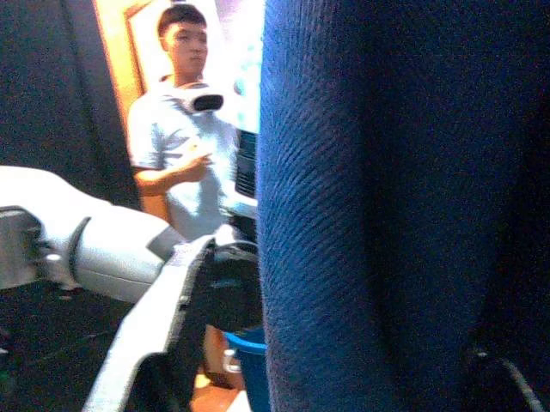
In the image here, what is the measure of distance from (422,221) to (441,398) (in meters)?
0.040

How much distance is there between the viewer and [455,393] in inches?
2.92

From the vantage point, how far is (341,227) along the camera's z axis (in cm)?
6.0

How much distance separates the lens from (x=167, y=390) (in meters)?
0.069

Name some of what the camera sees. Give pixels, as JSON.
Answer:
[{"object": "person", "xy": [184, 164]}]

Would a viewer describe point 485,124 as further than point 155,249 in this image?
No

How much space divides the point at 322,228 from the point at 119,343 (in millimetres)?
46

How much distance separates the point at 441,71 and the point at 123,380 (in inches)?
3.05

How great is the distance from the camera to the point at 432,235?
0.069 m

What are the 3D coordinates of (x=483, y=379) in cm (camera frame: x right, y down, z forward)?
(4.3, 3.7, 7.1)

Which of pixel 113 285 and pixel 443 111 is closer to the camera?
pixel 443 111

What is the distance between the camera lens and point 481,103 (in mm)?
61

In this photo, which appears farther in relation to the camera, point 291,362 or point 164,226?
point 164,226

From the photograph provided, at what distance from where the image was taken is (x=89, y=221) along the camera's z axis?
0.222 m

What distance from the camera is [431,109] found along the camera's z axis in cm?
6.2

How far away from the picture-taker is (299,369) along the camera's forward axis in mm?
65

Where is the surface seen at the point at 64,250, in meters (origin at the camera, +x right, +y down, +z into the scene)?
(-0.132, 0.030, 0.216)

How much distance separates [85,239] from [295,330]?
0.196 m
